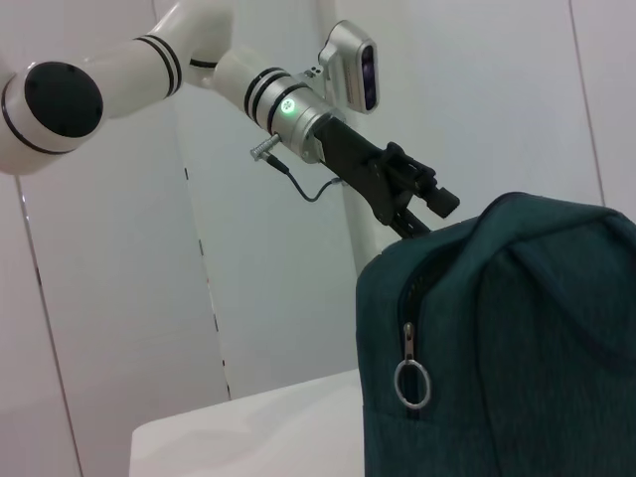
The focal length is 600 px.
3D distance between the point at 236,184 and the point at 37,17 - 59 centimeters
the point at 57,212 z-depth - 144 centimeters
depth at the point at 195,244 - 152 centimeters
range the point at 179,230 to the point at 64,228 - 26 centimeters
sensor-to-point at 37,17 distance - 140 centimeters
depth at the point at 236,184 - 151 centimeters
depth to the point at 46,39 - 140 centimeters
